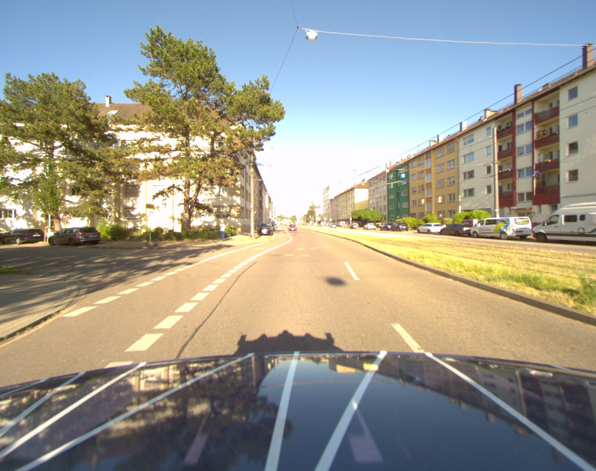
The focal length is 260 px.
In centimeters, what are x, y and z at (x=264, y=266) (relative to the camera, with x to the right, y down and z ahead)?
(-129, 119, 997)

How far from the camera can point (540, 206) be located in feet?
95.8

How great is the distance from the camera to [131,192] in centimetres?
3558

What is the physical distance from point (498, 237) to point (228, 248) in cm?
2394

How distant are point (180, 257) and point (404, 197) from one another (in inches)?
2280

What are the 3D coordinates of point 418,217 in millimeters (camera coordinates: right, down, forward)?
(25808, -3948, 55203)

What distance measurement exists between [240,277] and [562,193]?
115 feet

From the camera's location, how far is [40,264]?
11.7 meters

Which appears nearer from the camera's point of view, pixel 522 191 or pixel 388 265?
pixel 388 265

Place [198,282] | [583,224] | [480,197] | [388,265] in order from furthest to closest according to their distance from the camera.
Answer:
[480,197]
[583,224]
[388,265]
[198,282]

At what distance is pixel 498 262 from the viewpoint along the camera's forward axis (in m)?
9.81

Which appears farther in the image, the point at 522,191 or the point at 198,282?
the point at 522,191

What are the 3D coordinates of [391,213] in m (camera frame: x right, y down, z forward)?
(25.05, -5.95, 68.40)

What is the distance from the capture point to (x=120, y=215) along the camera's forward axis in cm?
3536

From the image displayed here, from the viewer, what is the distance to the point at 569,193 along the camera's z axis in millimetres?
25989

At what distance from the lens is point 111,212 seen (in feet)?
116

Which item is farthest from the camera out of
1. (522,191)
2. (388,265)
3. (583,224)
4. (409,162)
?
(409,162)

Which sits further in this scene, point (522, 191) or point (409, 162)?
point (409, 162)

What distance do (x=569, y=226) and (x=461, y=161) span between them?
2731 cm

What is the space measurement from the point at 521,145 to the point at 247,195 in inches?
1489

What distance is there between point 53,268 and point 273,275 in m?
9.99

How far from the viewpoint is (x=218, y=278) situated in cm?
799

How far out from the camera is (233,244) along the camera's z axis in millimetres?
20839
